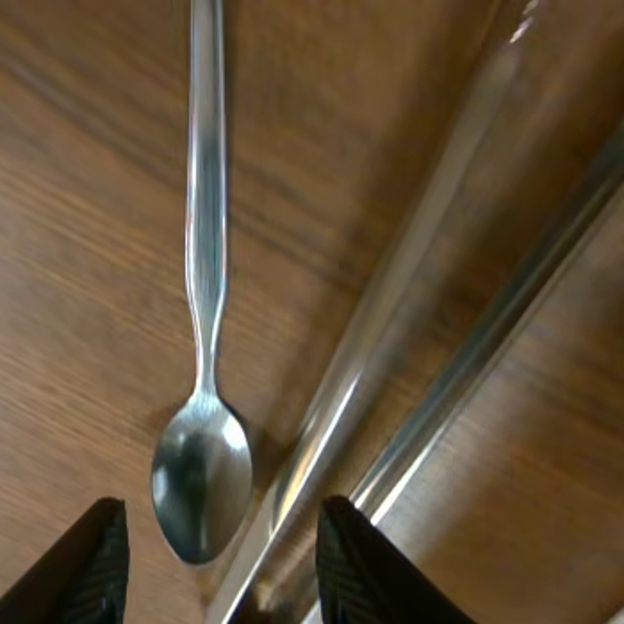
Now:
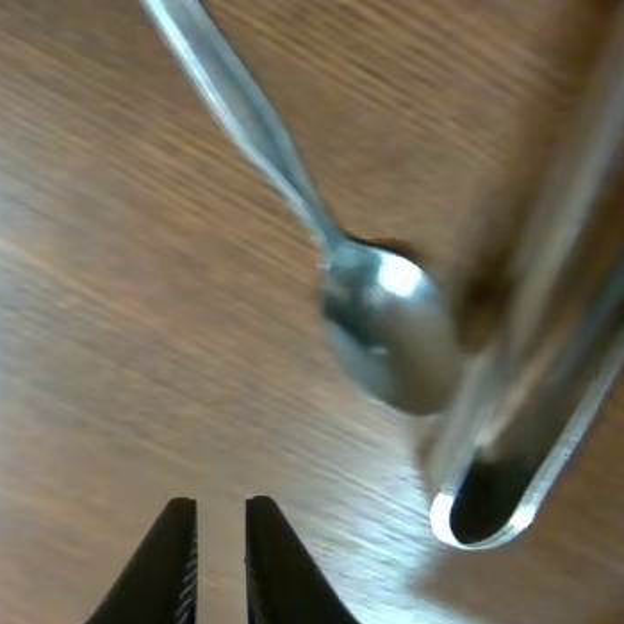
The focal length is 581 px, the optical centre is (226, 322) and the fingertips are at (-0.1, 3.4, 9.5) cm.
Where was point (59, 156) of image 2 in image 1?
out of view
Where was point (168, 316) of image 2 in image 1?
[51, 507]
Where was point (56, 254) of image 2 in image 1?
out of view
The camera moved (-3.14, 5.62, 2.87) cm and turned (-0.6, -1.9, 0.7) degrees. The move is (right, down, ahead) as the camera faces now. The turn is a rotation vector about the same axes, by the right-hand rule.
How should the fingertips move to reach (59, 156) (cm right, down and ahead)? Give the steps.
Same point in image 1: out of view, so can't triangulate
Depth by eye ≈ 13.6 cm
Right of the camera = (x - centre x) · depth / focal length = (59 - 226) · 13.6 / 581 = -3.9 cm
Down from the camera = (y - centre y) · depth / focal length = (156 - 322) · 13.6 / 581 = -3.9 cm
Offset = (right, down, depth) - fingertips = (-3.9, -3.9, 13.6) - (-0.1, 3.4, 9.5) = (-3.8, -7.3, 4.1) cm
Would the fingertips close on that exact spot? no
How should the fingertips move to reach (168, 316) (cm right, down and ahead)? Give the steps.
Same point in image 1: (51, 507)
Lens distortion: small
With the camera's turn undone = (51, 507) rotated by (0.6, 1.9, -0.7) degrees = (75, 501)
Parallax in y = 501 - 316 = 185 px
Pixels from centre = 501 - 322 = 179 px
Depth = (focal length · move down - pixels from centre · move ahead) / parallax = (581 · 5.62 - 179 · 2.87) / 185 = (3265.22 - 513.73) / 185 = 2751.49 / 185 = 14.9 cm
Right of the camera = (x - centre x) · depth / focal length = (168 - 226) · 14.9 / 581 = -1.5 cm
Down from the camera = (y - centre y) · depth / focal length = (316 - 322) · 14.9 / 581 = -0.2 cm
Offset = (right, down, depth) - fingertips = (-1.5, -0.2, 14.9) - (-0.1, 3.4, 9.5) = (-1.4, -3.6, 5.4) cm
Would the fingertips close on that exact spot? no
